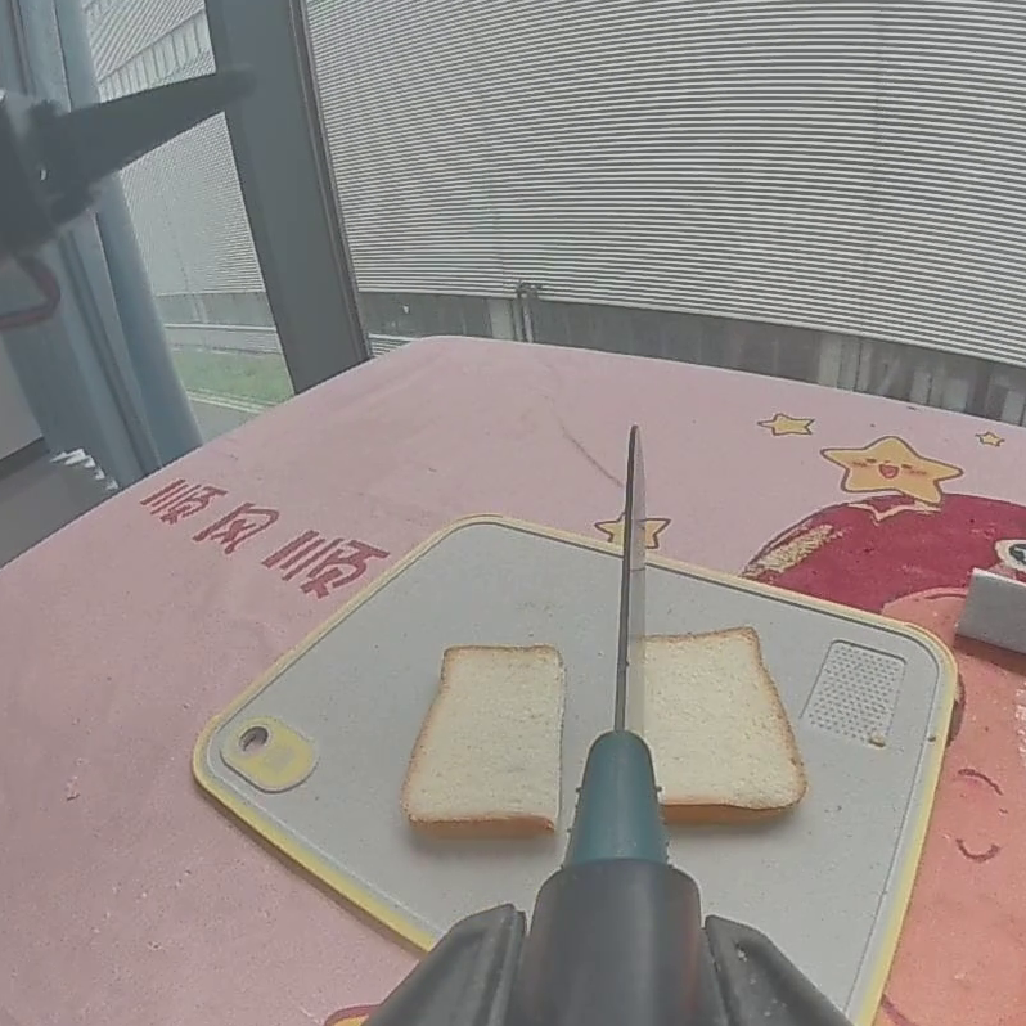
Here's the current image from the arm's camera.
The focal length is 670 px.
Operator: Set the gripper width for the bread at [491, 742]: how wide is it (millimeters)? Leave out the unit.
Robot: 50
